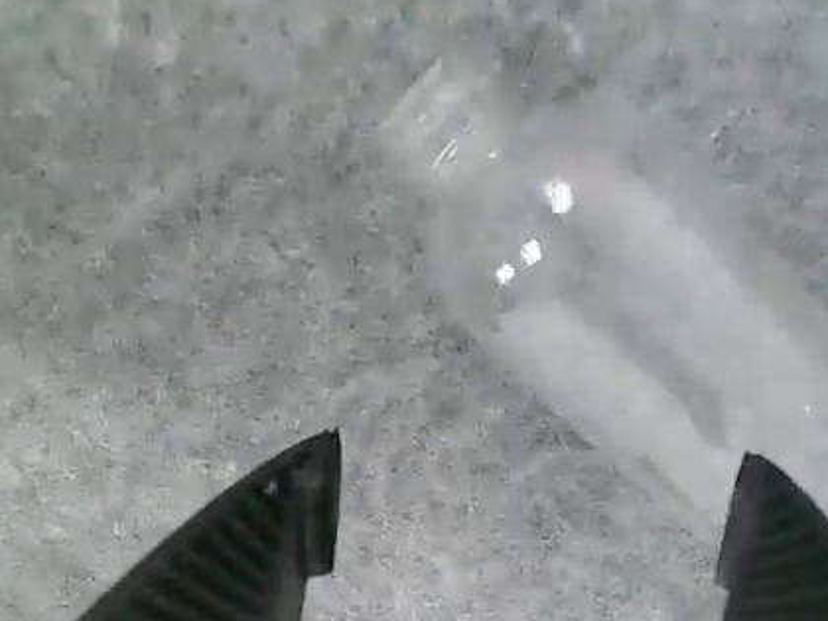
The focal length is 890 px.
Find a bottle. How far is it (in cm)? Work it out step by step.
Pixel: (616, 294)
Opposite edges: (589, 441), (759, 246)
Size in pixels = sqrt((759 - 589)**2 + (441 - 246)**2) = 259 px
True size ~ 5.1 cm
Depth = focal length * true size / size in pixels = 890 * 5.1 / 259 = 17.5 cm
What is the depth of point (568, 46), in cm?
15.0
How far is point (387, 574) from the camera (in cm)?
20.0
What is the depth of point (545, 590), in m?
0.198
